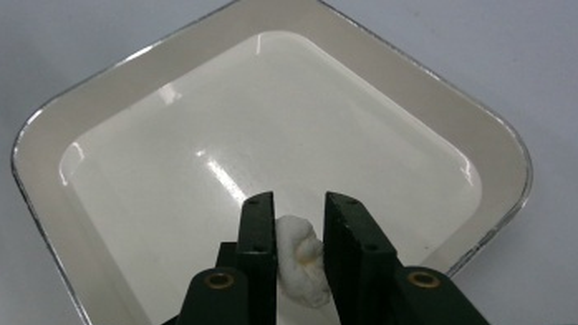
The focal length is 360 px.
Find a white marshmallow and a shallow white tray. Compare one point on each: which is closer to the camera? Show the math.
White marshmallow: at (300, 247), depth ~ 9.0 cm
Shallow white tray: at (270, 101), depth ~ 16.3 cm
Compare the depths: 9.0 < 16.3
Closer to the camera: white marshmallow
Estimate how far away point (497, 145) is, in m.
0.128
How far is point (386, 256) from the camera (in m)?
0.071
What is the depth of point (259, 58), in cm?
17.8
